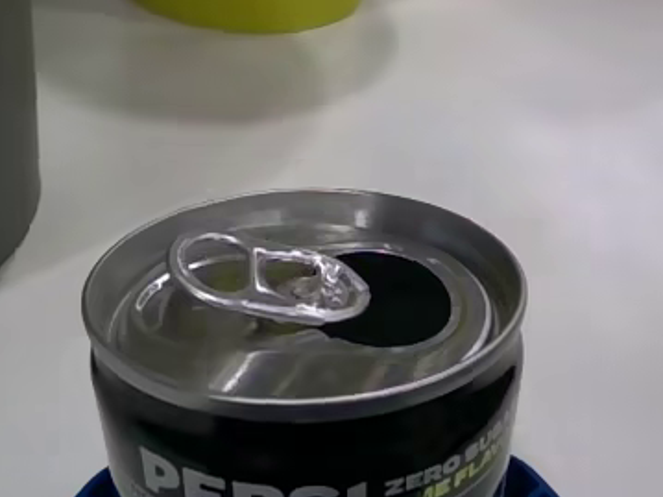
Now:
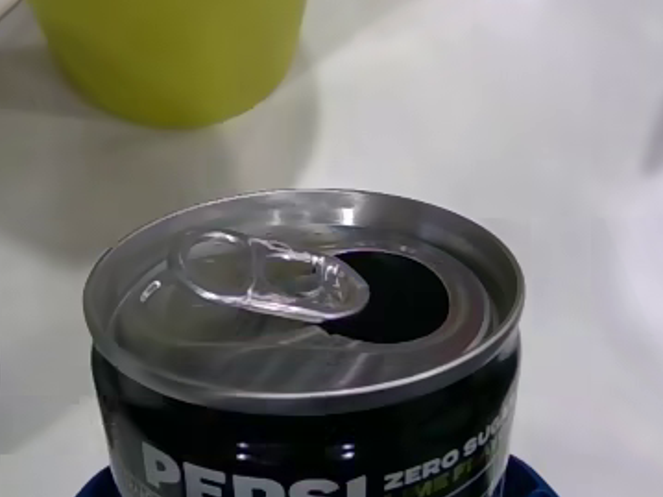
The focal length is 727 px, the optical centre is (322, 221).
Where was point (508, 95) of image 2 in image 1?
[583, 37]
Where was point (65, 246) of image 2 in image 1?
[127, 104]
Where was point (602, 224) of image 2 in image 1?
out of view
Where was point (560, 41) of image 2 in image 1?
[622, 10]
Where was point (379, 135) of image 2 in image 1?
[460, 53]
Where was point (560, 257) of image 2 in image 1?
out of view
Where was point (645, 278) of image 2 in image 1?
out of view
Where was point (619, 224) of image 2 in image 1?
out of view
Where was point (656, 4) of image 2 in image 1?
out of view
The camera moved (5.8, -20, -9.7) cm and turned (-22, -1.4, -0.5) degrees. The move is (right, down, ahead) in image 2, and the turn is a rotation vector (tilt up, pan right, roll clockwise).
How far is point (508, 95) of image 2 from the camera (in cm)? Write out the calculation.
Same point in image 1: (583, 37)
Lens distortion: small
With the camera's turn undone = (583, 37) rotated by (22, 1.4, 0.5) degrees = (662, -312)
Parallax in y = -312 - 95 = -407 px
Pixels from centre = -312 - 221 = -533 px
Depth = (focal length · move down - pixels from centre · move ahead) / parallax = (727 · (-20) - (-533) · (-9.7)) / (-407) = (-14540 - 5170.1) / (-407) = -19710.1 / (-407) = 48.4 cm
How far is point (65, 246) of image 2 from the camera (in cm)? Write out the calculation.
Same point in image 1: (127, 104)
Lens distortion: small
With the camera's turn undone = (127, 104) rotated by (22, 1.4, 0.5) degrees = (120, -218)
Parallax in y = -218 - 246 = -464 px
Pixels from centre = -218 - 221 = -439 px
Depth = (focal length · move down - pixels from centre · move ahead) / parallax = (727 · (-20) - (-439) · (-9.7)) / (-464) = (-14540 - 4258.3) / (-464) = -18798.3 / (-464) = 40.5 cm
